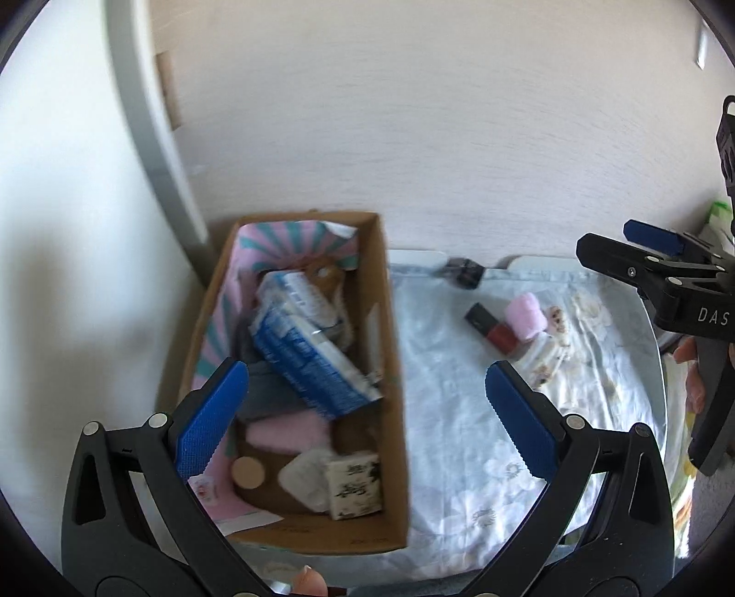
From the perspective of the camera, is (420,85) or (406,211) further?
(406,211)

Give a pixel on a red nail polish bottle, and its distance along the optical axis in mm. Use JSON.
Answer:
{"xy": [492, 329], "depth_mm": 336}

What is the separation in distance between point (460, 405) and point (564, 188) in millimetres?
321

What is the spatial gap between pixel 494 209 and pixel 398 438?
0.984ft

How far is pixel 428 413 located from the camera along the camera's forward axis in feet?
0.912

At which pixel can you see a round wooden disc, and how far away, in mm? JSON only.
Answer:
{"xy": [248, 473], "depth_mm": 215}

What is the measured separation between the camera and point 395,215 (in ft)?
1.110

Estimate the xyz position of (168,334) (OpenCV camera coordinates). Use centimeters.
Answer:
(-18.7, 4.0, 21.9)

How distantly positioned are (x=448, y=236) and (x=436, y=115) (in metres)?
0.173

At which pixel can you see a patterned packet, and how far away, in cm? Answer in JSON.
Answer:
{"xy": [549, 354], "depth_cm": 30.9}

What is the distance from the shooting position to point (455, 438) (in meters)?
0.260

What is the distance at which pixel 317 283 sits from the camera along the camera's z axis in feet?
1.060

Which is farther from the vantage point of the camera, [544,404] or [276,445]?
[276,445]

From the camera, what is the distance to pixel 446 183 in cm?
30.3

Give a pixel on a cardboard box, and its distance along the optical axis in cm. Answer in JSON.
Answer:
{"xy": [391, 413], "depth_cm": 21.6}

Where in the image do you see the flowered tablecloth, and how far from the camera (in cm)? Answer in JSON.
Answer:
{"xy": [460, 436], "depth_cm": 26.2}

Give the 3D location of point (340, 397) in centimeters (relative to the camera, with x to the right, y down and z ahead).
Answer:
(-2.1, 9.0, 23.1)

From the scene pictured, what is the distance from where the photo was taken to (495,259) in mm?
408

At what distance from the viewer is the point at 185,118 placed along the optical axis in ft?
0.646

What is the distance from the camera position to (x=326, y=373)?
8.90 inches

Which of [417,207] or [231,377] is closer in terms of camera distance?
[231,377]

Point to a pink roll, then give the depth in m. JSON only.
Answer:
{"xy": [526, 317], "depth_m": 0.310}

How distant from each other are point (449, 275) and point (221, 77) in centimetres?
37.3
